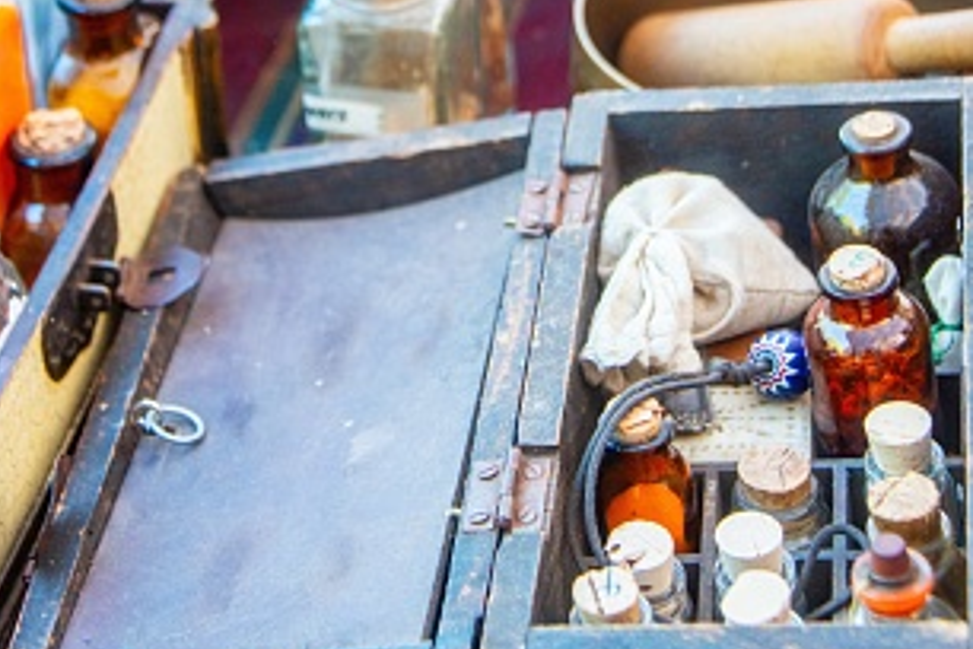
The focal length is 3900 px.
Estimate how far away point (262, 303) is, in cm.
111.4
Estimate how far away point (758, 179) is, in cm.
112.6
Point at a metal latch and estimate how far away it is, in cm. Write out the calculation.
Location: (112, 291)
Opposite edges: (42, 341), (179, 246)
Apparent span = sqrt((179 - 42)^2 + (341 - 246)^2) = 167 px
Physical span: about 4.6 cm
Distance = focal length * physical span / apparent span = 3900 * 4.6 / 167 = 107.4 cm
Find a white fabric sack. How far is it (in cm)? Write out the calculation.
Location: (685, 278)
Opposite edges: (583, 348), (764, 224)
Apparent span = sqrt((764 - 583)^2 + (348 - 224)^2) = 219 px
Physical span: about 6.1 cm
Distance = focal length * physical span / apparent span = 3900 * 6.1 / 219 = 108.6 cm
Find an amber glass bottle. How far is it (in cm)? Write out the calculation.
Location: (863, 348)
Opposite edges: (856, 456), (869, 246)
Apparent span = sqrt((869 - 856)^2 + (456 - 246)^2) = 210 px
Physical span: about 5.6 cm
Distance = focal length * physical span / apparent span = 3900 * 5.6 / 210 = 104.0 cm
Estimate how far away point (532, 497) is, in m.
0.994
